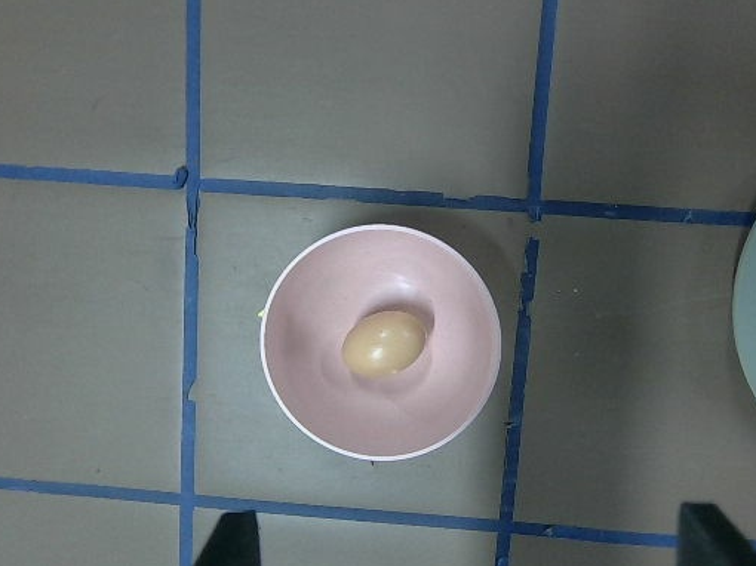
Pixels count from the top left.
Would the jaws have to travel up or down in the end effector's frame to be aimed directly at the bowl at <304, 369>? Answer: Down.
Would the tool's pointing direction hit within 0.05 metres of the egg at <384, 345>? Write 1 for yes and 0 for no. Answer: 1
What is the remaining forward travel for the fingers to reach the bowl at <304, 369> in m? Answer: Roughly 0.304 metres.
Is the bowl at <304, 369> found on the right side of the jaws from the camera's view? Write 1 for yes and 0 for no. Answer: 0
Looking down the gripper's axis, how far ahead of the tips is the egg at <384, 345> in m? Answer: Roughly 0.293 metres.
